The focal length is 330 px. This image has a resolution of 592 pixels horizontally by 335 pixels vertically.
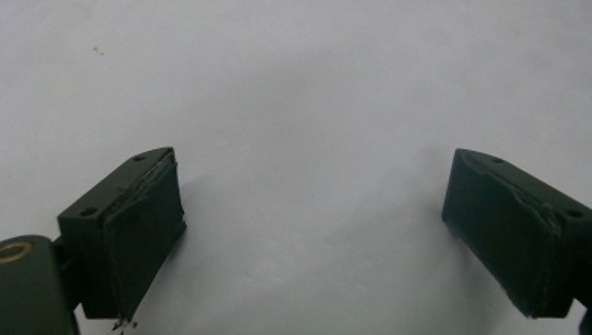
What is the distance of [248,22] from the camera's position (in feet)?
0.45

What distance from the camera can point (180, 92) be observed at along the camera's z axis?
12.2 cm

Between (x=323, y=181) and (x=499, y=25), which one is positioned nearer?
(x=323, y=181)

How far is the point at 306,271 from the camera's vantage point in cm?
9.7

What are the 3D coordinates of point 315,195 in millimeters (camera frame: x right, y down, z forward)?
(6, 9, 107)

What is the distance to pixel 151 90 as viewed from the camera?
0.12m

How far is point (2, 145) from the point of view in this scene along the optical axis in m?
0.11

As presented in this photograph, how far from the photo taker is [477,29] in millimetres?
139

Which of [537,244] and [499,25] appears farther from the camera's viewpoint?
[499,25]

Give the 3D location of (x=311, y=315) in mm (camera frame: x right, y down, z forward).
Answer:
(4, 42, 92)

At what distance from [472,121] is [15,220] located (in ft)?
0.51

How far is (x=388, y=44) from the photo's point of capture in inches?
5.28

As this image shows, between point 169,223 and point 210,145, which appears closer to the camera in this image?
point 169,223

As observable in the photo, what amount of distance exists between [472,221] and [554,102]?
0.08 m

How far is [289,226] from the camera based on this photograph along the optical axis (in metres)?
0.10

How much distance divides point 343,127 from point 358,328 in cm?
6.5

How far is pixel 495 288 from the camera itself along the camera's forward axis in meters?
0.10

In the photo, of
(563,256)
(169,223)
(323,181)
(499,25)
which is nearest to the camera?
(563,256)

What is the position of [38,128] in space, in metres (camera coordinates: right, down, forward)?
(-0.090, -0.014, 0.114)

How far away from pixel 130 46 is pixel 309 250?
10.6 cm

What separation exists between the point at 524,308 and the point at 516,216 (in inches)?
0.73

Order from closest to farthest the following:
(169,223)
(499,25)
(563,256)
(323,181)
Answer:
1. (563,256)
2. (169,223)
3. (323,181)
4. (499,25)

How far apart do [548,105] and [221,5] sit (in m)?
0.14
